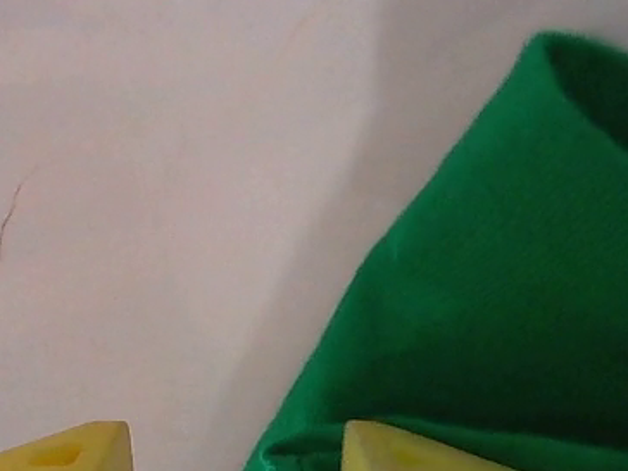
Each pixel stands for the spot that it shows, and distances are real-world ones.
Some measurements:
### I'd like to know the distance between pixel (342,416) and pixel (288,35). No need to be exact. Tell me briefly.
Straight-line distance, pixel (342,416) to pixel (288,35): 0.06 m.

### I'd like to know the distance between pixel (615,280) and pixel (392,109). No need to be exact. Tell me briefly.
Straight-line distance, pixel (615,280) to pixel (392,109): 0.04 m.

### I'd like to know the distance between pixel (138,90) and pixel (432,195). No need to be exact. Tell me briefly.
Straight-line distance, pixel (138,90) to pixel (432,195): 0.06 m.

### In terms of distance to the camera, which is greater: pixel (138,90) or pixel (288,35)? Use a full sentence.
In terms of distance to the camera, between pixel (138,90) and pixel (288,35) the larger belongs to pixel (138,90).

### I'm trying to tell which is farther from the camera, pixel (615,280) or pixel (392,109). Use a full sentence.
Of the two, pixel (615,280) and pixel (392,109), the farther is pixel (392,109).

